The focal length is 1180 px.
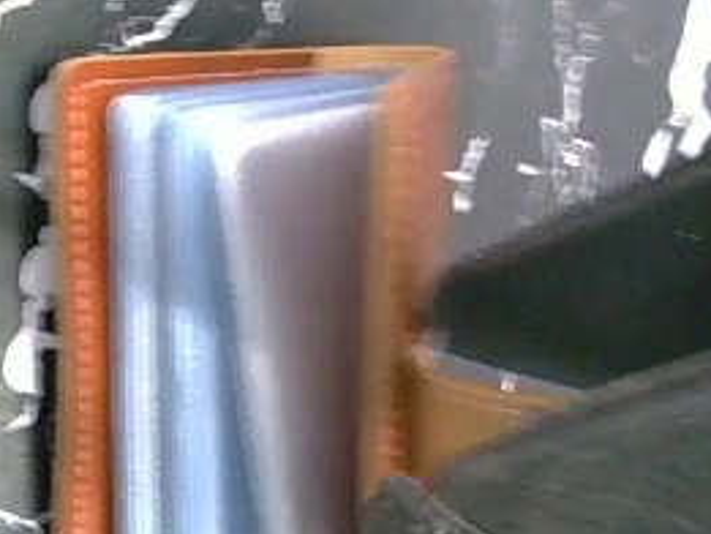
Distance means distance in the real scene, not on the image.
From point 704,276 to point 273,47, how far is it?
8.3 centimetres

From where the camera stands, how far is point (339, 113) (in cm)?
18.7

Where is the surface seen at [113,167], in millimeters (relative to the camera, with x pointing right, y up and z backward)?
(-38, 16, -183)

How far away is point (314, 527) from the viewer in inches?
7.46

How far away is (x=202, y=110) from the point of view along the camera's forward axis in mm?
180

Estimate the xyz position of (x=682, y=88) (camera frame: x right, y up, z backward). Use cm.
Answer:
(7.8, 4.3, -30.6)

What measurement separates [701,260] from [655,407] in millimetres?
63

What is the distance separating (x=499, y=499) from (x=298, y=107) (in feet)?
0.24

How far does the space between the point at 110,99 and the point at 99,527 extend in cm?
7.3

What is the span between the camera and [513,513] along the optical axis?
14.0 centimetres

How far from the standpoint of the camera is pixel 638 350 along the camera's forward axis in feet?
0.65

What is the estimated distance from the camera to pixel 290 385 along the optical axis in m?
0.18

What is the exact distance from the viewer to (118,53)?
0.19m

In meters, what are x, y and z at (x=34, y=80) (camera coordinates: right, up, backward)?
(-0.051, 0.030, -0.183)

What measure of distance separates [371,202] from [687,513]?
7.3 cm

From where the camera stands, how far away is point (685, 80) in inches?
12.08

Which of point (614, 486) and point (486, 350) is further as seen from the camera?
point (486, 350)

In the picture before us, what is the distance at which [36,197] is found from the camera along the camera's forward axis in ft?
0.61

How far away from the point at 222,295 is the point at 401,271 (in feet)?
0.10
